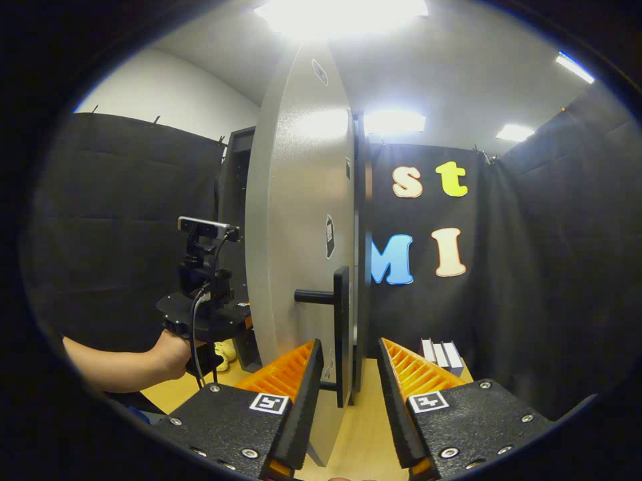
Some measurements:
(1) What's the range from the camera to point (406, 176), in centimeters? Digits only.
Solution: 116.3
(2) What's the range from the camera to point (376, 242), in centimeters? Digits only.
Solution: 103.5
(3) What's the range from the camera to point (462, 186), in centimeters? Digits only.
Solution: 104.4
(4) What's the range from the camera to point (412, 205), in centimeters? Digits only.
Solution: 107.4
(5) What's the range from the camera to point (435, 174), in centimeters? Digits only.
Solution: 112.2
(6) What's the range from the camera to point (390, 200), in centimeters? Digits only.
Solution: 111.6
